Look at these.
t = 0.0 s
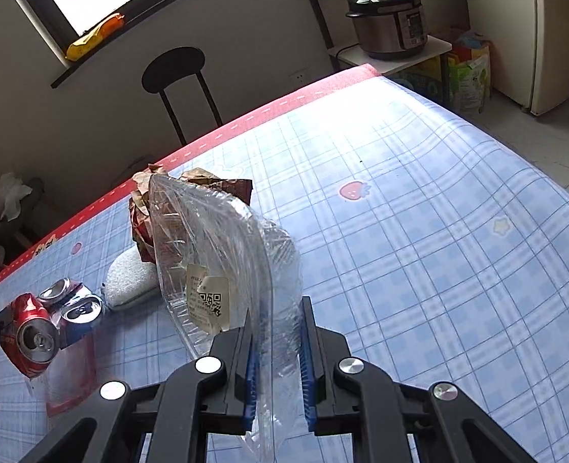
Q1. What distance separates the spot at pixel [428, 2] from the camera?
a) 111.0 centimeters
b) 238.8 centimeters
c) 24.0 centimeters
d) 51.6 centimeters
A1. a

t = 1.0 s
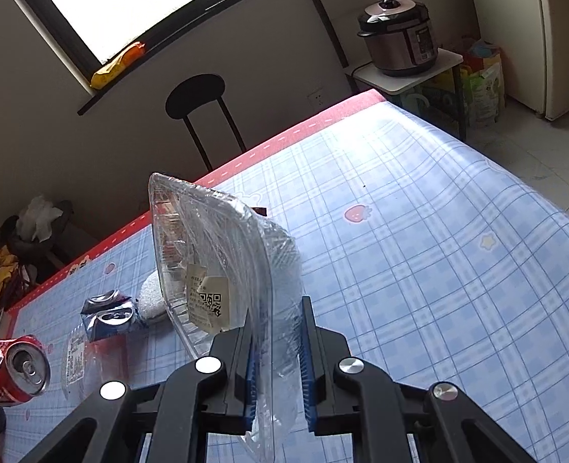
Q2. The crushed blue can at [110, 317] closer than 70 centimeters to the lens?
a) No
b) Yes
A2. b

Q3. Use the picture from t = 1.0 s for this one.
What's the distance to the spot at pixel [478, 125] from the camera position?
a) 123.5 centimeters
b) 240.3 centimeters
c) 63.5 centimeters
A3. a

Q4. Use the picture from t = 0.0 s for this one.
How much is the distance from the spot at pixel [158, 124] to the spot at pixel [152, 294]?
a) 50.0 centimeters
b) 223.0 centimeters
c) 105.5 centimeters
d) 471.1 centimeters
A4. c

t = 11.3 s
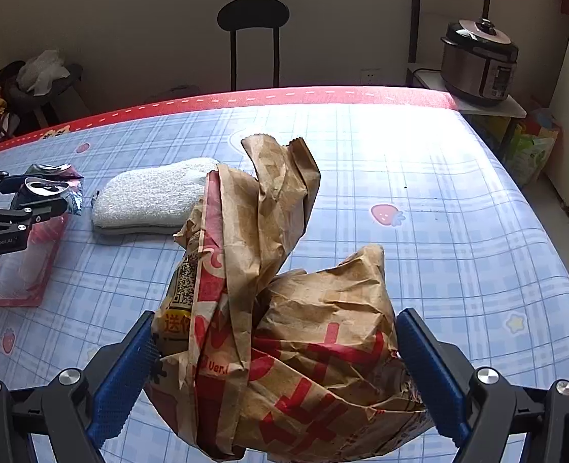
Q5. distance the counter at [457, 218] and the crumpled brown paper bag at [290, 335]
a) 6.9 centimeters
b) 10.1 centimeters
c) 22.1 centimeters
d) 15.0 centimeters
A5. c

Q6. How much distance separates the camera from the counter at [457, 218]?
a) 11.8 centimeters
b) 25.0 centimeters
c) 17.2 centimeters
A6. b

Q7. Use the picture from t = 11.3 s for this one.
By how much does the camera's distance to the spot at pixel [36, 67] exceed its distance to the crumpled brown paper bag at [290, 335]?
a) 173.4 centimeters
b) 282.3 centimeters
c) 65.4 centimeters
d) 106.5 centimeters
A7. c

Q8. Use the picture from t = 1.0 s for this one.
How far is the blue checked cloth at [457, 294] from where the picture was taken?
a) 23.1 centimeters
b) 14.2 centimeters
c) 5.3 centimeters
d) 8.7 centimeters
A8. a

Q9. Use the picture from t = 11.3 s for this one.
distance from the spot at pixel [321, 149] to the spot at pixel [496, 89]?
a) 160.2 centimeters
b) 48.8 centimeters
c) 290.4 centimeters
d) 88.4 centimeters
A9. d

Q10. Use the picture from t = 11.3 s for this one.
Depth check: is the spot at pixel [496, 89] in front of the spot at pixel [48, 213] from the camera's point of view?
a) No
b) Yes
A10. a

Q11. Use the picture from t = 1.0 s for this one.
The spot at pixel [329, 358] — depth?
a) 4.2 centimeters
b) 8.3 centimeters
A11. b

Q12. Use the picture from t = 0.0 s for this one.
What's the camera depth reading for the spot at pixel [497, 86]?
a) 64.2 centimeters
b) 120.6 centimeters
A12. b

